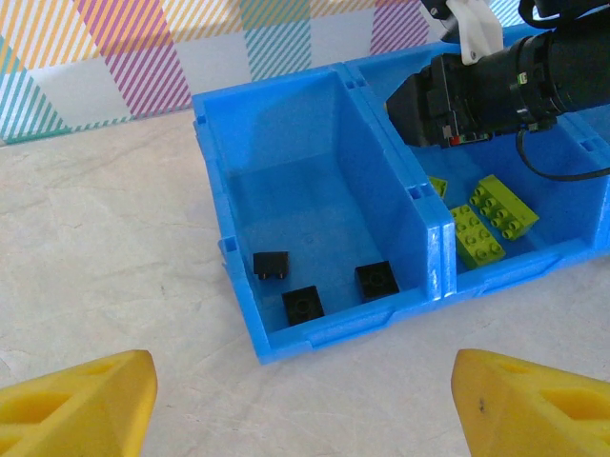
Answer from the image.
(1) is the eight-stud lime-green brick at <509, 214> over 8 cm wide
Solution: No.
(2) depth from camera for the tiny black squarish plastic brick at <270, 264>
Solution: 34.5 cm.
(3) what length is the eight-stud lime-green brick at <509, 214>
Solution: 6.3 cm.
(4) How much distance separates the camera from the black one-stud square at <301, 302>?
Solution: 33.1 cm.
